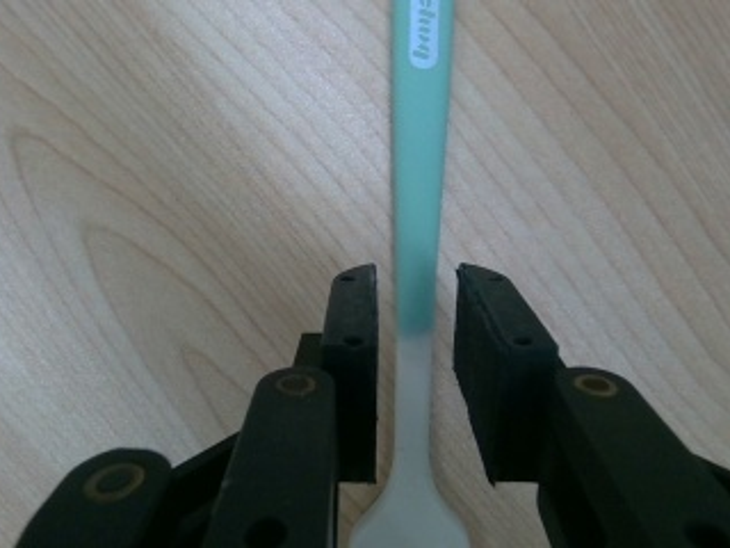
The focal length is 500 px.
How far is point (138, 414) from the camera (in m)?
0.13
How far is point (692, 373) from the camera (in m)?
0.13
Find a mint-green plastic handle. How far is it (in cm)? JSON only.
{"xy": [420, 51], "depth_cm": 12.2}
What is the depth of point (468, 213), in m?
0.13
